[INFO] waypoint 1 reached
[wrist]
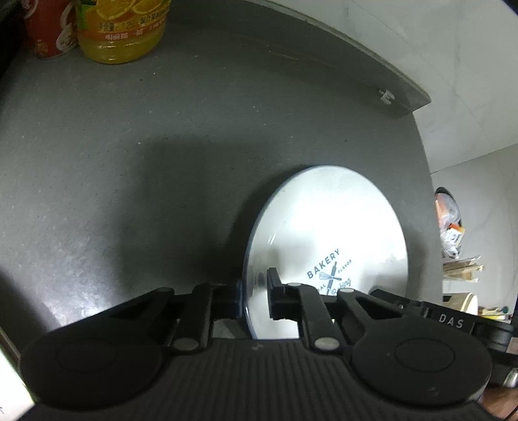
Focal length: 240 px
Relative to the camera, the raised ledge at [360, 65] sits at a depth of 0.25 m.
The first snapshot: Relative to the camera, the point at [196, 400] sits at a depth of 0.04 m.
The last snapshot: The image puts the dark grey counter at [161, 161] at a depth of 0.16 m.
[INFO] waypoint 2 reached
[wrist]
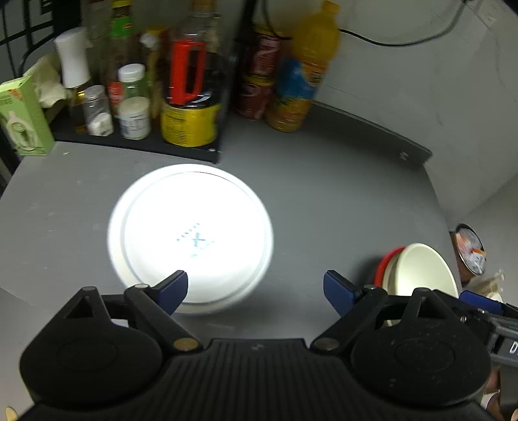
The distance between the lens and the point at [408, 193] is 0.50 m.
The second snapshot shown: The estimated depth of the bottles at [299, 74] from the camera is 0.36 m.
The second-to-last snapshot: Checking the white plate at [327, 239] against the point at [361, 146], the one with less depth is the white plate at [327, 239].
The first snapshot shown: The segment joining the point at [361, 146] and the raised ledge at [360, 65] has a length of 0.12 m.
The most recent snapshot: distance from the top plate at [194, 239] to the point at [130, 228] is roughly 0.09 m
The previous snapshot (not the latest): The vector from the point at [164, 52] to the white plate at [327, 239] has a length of 0.22 m.
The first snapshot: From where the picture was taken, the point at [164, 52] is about 0.17 m away.
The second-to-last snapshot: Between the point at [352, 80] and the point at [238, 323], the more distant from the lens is the point at [352, 80].
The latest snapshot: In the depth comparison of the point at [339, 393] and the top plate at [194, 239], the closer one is the point at [339, 393].
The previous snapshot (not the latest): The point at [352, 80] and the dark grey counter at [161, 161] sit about 0.26 m from each other.
